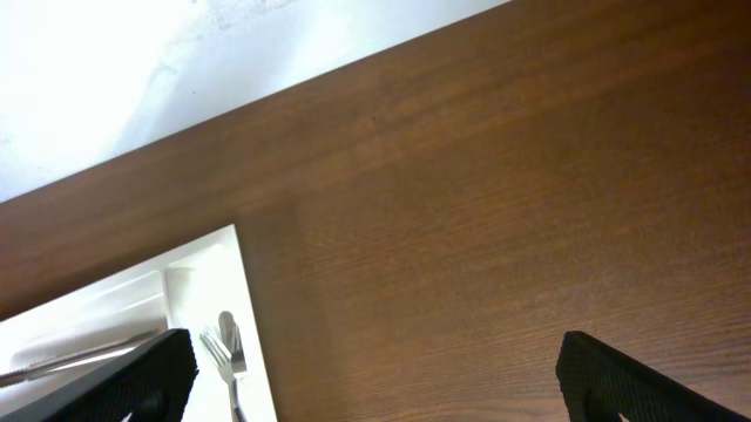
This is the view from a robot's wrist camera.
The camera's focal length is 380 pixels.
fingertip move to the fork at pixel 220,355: left by 16.4 centimetres, down by 23.9 centimetres, forward by 23.0 centimetres
